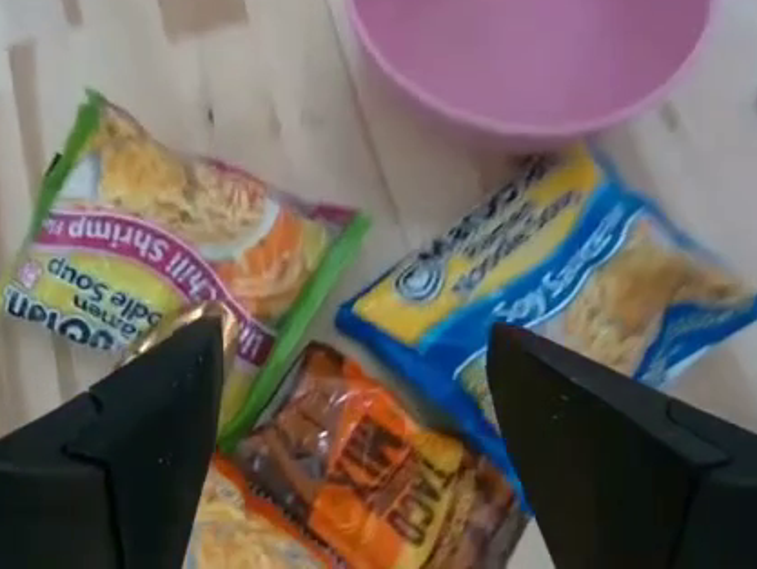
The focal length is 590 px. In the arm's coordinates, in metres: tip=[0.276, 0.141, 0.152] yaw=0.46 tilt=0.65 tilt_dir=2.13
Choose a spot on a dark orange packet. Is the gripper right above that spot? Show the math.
Dark orange packet: pixel (356, 459)
Where the gripper would land: (355, 387)
Offset right in the picture ≈ -0.001 m
Offset up in the picture ≈ -0.029 m
Picture right, in the arm's axes = (cos(yaw), sin(yaw)) = (cos(0.46), sin(0.46)) = (0.896, 0.444)
Picture up, in the arm's axes = (-sin(yaw), cos(yaw)) = (-0.444, 0.896)
Move = offset right × picture right + offset up × picture up = -0.001 × (0.896, 0.444) + (-0.029) × (-0.444, 0.896) = (0.012, -0.026) m
New position = tip + move = (0.276, 0.141) + (0.012, -0.026) = (0.288, 0.115) m
Distance to move = √(0.012² + (-0.026)²) = 0.029 m
Lined up (within 0.02 m)? 0.029 ≥ 0.02, so no
